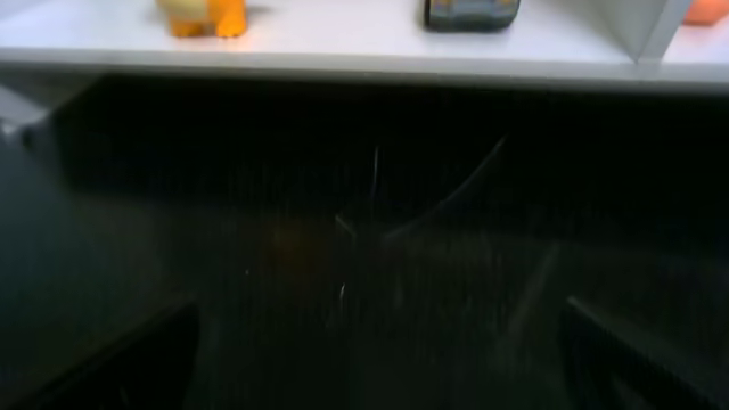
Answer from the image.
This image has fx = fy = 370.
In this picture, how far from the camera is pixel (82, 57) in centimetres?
About 29.1 cm.

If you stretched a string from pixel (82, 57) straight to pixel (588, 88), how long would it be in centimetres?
About 37.5 cm.

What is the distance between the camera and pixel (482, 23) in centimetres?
About 25.9 cm.

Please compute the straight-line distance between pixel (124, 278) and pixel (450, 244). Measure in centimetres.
About 22.1 cm.

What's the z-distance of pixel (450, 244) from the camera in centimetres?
About 25.1 cm.

